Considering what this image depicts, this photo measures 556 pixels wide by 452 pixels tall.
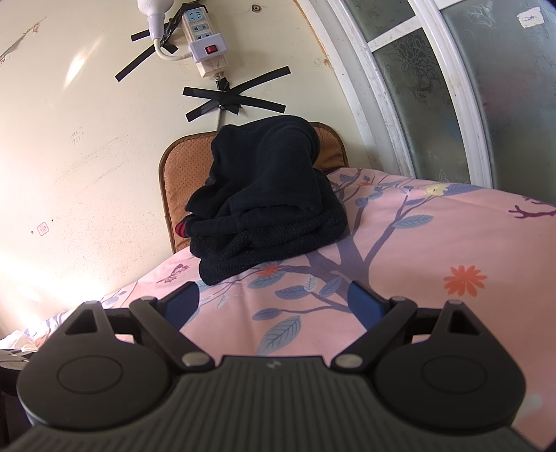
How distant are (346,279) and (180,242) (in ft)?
1.224

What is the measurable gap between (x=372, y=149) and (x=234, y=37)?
38.9cm

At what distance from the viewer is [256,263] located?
1.002ft

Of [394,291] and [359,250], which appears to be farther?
[359,250]

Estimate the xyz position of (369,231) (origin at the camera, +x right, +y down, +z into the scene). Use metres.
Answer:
(0.105, 0.009, 0.264)

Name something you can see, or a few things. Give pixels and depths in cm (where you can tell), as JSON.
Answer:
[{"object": "taped power strip", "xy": [205, 45], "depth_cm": 37.2}, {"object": "frosted window", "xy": [469, 80]}]

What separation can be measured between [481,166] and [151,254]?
2.005ft

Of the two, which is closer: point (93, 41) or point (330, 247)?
point (330, 247)

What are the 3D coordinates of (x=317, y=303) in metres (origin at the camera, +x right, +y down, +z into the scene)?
(0.037, 0.064, 0.198)

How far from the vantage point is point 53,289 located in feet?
1.467

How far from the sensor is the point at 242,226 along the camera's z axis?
27.7cm

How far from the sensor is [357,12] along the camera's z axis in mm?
375

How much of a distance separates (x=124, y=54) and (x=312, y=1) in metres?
0.415

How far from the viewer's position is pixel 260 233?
0.915 feet

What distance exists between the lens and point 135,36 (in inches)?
14.98

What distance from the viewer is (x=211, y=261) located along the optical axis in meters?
0.300

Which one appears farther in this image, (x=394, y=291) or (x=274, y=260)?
(x=274, y=260)

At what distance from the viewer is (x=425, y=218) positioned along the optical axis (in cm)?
23.3
